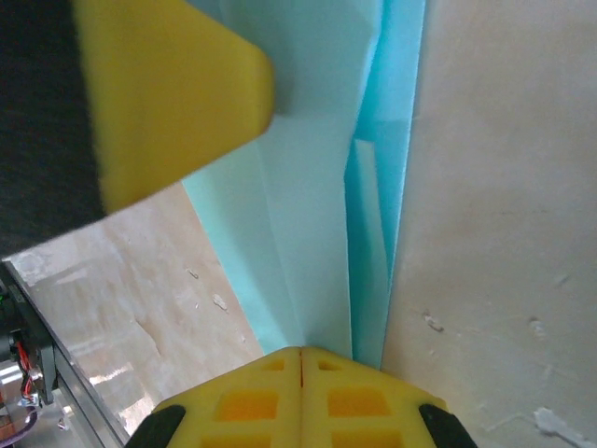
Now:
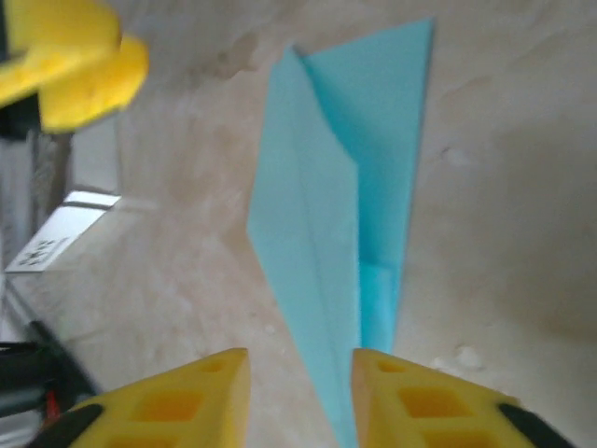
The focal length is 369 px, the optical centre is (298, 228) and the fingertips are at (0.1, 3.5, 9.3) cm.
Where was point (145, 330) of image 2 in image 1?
[84, 285]
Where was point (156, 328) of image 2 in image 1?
[93, 283]
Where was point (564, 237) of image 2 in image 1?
out of view
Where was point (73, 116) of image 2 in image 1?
out of view
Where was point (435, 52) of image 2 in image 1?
out of view
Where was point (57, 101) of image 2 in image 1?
out of view
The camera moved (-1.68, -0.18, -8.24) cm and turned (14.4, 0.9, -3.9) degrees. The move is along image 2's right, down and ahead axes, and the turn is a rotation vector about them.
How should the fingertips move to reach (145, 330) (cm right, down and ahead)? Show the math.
Match in image 1: (84, 285)
Lens distortion: small
With the camera's turn undone = (84, 285) rotated by (-14.4, -0.9, 3.9) degrees = (54, 370)
Shift in x = 54 - 145 = -91 px
Pixels from centre = 54 - 298 = -244 px
Depth = (focal length · move right - pixels from centre · move ahead) / shift = (369 · (-1.68) - (-244) · (-8.24)) / (-91) = (-619.92 - 2010.56) / (-91) = -2630.48 / (-91) = 28.9 cm
Right of the camera ≈ -12.1 cm
Down from the camera ≈ 8.1 cm
From the fingertips = (right, down, depth) - fingertips = (-12.1, 8.1, 28.9) - (0.1, 3.5, 9.3) = (-12.2, 4.6, 19.6) cm
Would the fingertips close on that exact spot? no
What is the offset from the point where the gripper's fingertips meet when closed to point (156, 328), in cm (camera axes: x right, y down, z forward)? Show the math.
Match in image 1: (93, 283)
Lens distortion: small
With the camera's turn undone = (93, 283) rotated by (-14.4, -0.9, 3.9) degrees = (64, 369)
Shift in x = 64 - 156 = -92 px
Pixels from centre = 64 - 298 = -234 px
Depth = (focal length · move right - pixels from centre · move ahead) / shift = (369 · (-1.68) - (-234) · (-8.24)) / (-92) = (-619.92 - 1928.16) / (-92) = -2548.08 / (-92) = 27.7 cm
Right of the camera ≈ -10.8 cm
Down from the camera ≈ 7.6 cm
From the fingertips = (right, down, depth) - fingertips = (-10.8, 7.6, 27.7) - (0.1, 3.5, 9.3) = (-10.9, 4.1, 18.4) cm
Would the fingertips close on that exact spot? no
